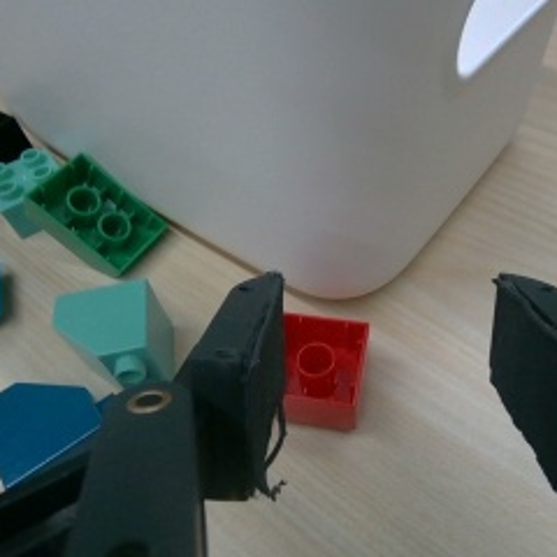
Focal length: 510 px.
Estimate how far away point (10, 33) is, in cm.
18.7
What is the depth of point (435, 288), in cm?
20.9
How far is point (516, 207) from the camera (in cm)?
23.7
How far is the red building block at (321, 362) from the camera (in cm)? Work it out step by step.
Actual span ≈ 3.6 cm
Edges: (314, 424), (327, 318)
Apparent span = sqrt((327 - 314)^2 + (424 - 318)^2) = 107 px
Depth = focal length * actual span / apparent span = 510 * 3.6 / 107 = 17.2 cm
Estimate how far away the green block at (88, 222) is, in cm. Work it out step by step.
Actual span ≈ 3.5 cm
Edges: (67, 247), (120, 185)
Apparent span = sqrt((120 - 67)^2 + (247 - 185)^2) = 82 px
Depth = focal length * actual span / apparent span = 510 * 3.5 / 82 = 21.8 cm
